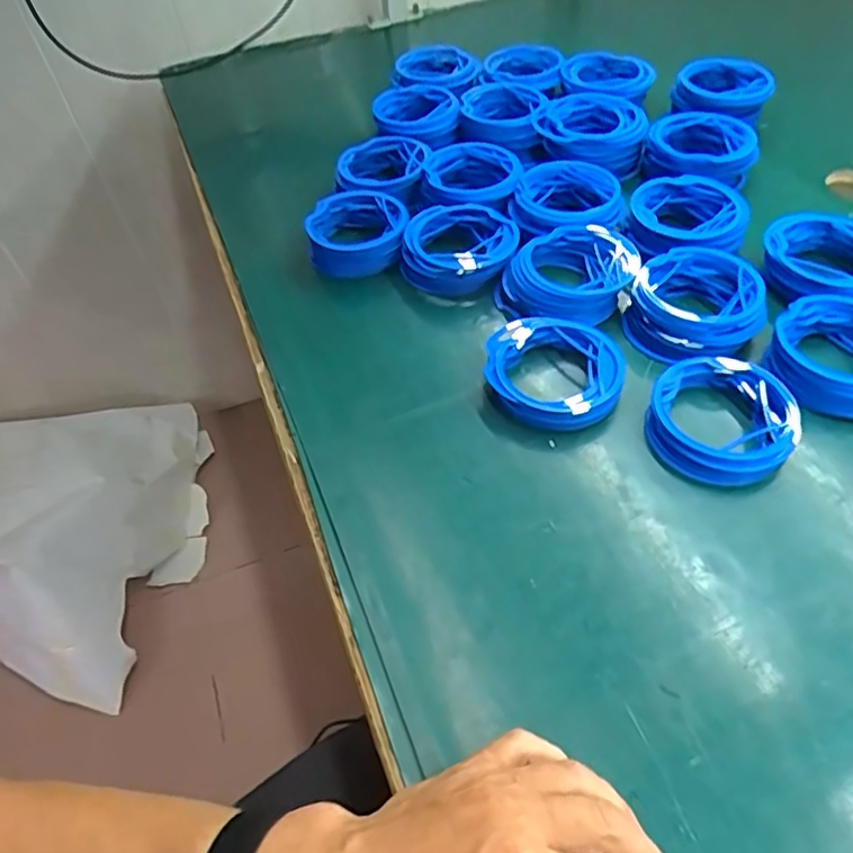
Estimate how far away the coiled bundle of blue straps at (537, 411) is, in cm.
50.3
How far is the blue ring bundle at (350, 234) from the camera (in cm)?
61.9
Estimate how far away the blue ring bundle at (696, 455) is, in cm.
46.3
